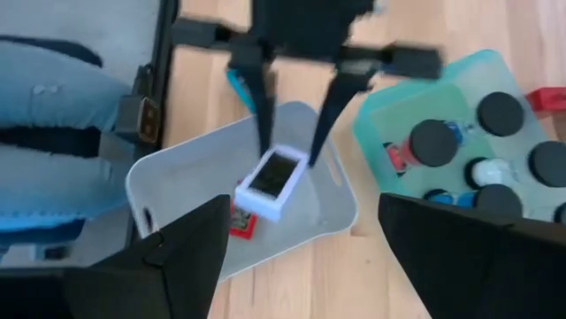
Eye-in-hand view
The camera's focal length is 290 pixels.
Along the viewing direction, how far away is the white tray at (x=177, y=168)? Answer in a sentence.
From the viewpoint of this photo, the white tray at (x=177, y=168) is 34.1 cm away.
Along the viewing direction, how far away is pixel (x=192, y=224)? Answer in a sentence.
From the viewpoint of this photo, pixel (x=192, y=224) is 7.9 cm away.
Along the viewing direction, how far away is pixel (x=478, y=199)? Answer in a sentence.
From the viewpoint of this photo, pixel (x=478, y=199) is 26.7 cm away.
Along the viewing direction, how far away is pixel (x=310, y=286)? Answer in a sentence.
From the viewpoint of this photo, pixel (x=310, y=286) is 33.9 cm away.
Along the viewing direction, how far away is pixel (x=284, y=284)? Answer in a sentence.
From the viewpoint of this photo, pixel (x=284, y=284) is 33.7 cm away.
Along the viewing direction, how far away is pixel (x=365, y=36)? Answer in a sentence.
From the viewpoint of this photo, pixel (x=365, y=36) is 40.1 cm away.
